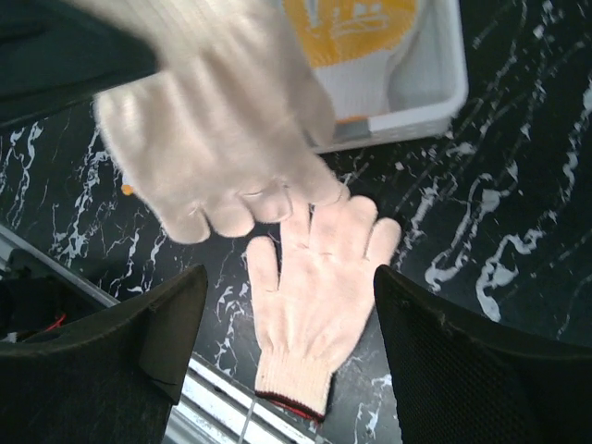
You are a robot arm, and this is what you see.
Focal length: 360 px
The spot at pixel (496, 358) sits 2.4 inches from the camera.
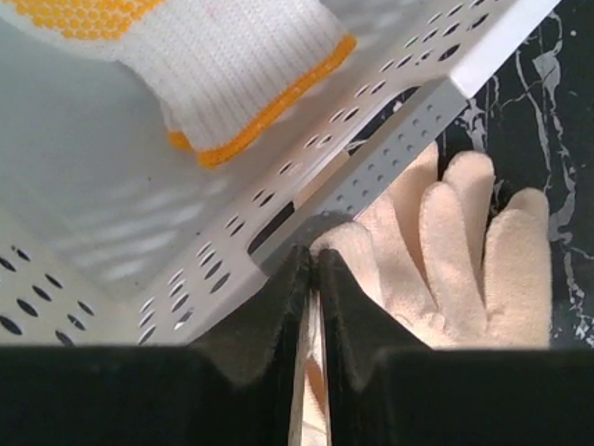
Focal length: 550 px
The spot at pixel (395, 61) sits 8.2 inches from the camera.
